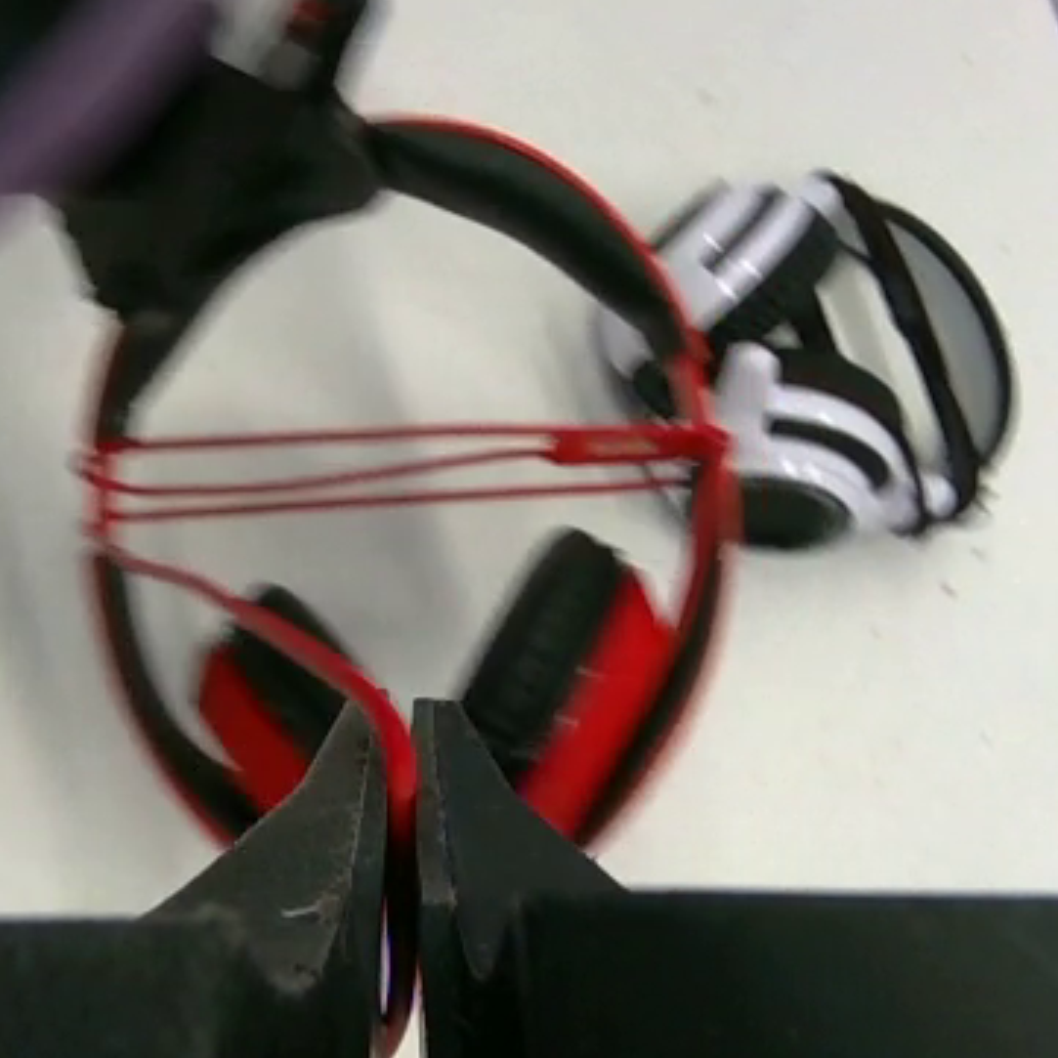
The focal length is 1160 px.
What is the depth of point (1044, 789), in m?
0.53
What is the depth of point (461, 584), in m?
0.47
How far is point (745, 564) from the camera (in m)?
0.51
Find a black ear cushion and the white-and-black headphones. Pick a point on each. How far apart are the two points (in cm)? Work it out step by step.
Black ear cushion: at (520, 687), depth ≈ 28.7 cm
White-and-black headphones: at (827, 461), depth ≈ 42.4 cm
Offset across the image ≈ 14.2 cm
Depth offset = 42.4 − 28.7 = 13.7 cm
Total distance = √(offset across the image² + depth offset²) = √(14.2² + 13.7²) = 19.7 cm
